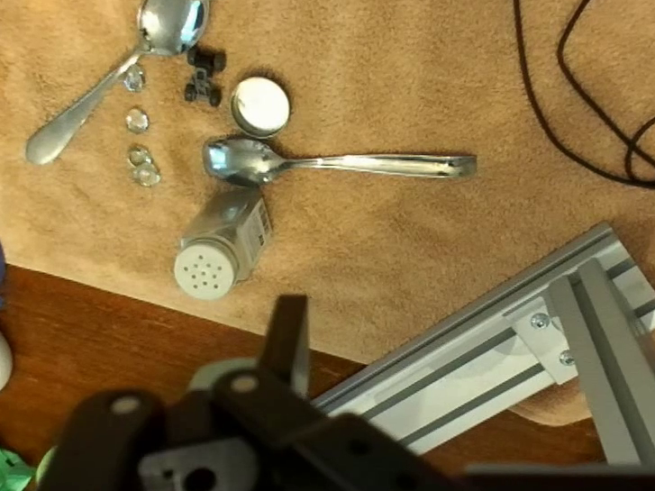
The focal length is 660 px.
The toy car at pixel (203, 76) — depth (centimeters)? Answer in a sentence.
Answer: The toy car at pixel (203, 76) lies at roughly 46.5 centimeters from the camera.
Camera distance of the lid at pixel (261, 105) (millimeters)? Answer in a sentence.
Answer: Relative to the camera, the lid at pixel (261, 105) sits at a depth of 481 millimeters.
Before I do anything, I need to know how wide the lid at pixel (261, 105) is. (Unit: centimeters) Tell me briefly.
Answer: In reality, the lid at pixel (261, 105) is 4.4 centimeters wide.
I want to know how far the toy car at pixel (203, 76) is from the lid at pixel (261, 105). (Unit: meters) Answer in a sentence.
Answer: The Euclidean distance from the toy car at pixel (203, 76) to the lid at pixel (261, 105) measures 0.045 meters.
